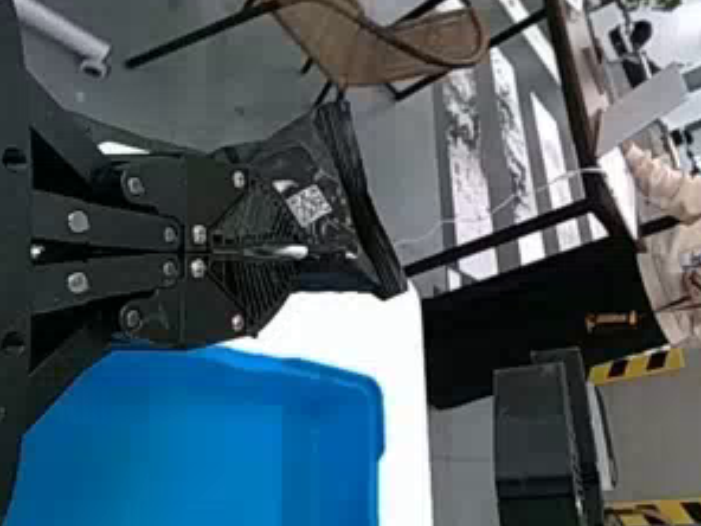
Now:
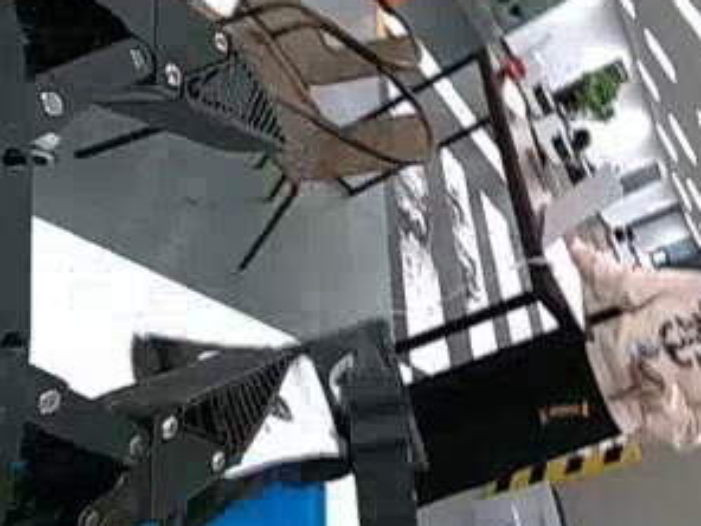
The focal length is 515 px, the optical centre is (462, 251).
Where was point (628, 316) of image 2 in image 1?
[684, 227]
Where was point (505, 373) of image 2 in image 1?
[553, 281]
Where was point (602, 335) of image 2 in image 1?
[655, 246]
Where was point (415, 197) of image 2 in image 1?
[463, 101]
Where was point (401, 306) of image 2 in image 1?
[450, 214]
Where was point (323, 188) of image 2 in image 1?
[369, 93]
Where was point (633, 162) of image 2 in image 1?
[699, 57]
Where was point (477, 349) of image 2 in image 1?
[525, 257]
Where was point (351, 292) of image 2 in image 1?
[400, 200]
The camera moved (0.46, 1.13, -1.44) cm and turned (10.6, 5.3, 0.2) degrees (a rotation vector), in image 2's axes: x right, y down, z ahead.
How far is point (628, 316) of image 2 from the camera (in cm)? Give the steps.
Match in image 1: (684, 227)
Lens distortion: small
Without the rotation = (684, 227) rotated by (-10.6, -5.3, -0.2) degrees = (631, 321)
Disparity in y = 321 - 316 = 5 px, too small to triangulate
Depth ~ 158.0 cm
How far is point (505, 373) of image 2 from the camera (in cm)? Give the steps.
Match in image 1: (553, 281)
Lens distortion: small
Without the rotation = (553, 281) rotated by (-10.6, -5.3, -0.2) degrees = (507, 378)
Disparity in y = 378 - 373 = 5 px, too small to triangulate
Depth ~ 168.7 cm
